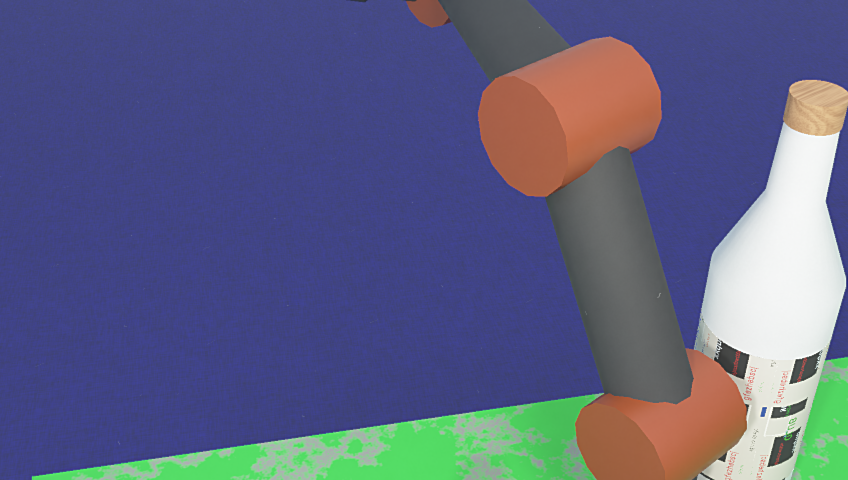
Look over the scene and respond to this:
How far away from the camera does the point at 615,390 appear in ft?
1.868

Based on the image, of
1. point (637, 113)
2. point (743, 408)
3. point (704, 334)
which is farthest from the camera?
point (704, 334)

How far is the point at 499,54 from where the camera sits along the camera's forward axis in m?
0.608

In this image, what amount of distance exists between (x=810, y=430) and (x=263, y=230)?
155.2cm

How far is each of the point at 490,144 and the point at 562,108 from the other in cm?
5.8

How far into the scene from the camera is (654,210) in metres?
2.227

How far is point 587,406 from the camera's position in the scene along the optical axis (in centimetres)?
57.7

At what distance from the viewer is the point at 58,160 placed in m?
2.414

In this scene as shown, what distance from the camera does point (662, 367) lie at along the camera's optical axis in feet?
1.830

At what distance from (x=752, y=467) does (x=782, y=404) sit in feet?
0.178

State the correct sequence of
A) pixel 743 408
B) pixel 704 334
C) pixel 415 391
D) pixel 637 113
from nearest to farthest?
pixel 637 113 → pixel 743 408 → pixel 704 334 → pixel 415 391

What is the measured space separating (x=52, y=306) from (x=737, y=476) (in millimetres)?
1596

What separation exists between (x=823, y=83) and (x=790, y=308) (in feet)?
0.406

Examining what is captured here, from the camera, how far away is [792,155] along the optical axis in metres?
0.554

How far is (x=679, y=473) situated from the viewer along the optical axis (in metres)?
0.556

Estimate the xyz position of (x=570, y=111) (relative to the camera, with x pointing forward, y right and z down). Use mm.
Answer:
(510, 71, -63)

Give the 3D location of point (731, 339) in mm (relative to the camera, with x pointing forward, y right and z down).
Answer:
(608, 178, 58)

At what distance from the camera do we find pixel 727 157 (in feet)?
7.883

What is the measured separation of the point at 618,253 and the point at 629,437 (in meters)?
0.100

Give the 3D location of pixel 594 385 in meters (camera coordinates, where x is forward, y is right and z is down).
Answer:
(1.792, 0.292, 0.249)

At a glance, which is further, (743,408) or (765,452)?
(765,452)
